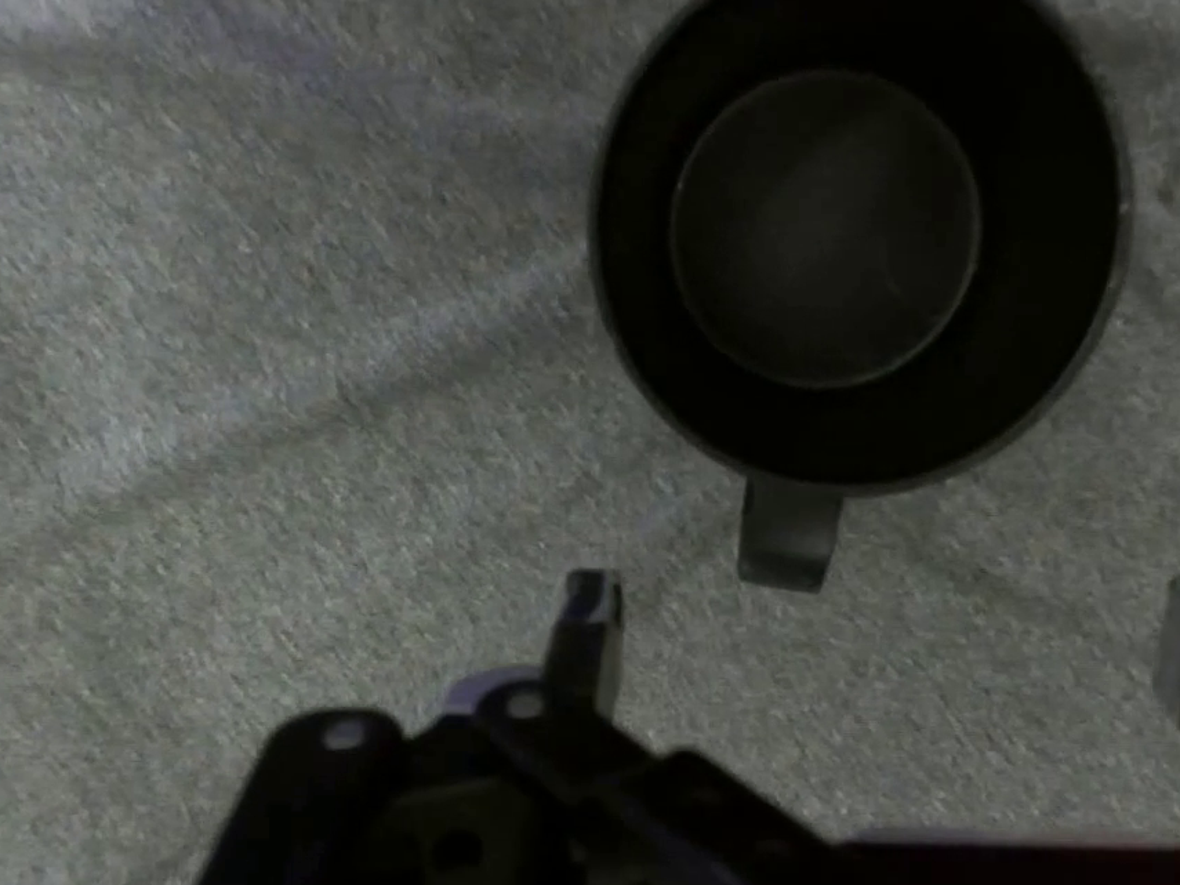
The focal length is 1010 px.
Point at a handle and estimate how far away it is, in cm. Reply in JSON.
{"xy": [788, 536], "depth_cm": 17.8}
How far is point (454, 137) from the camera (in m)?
0.251
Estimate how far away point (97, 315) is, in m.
0.269
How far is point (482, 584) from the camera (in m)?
0.278
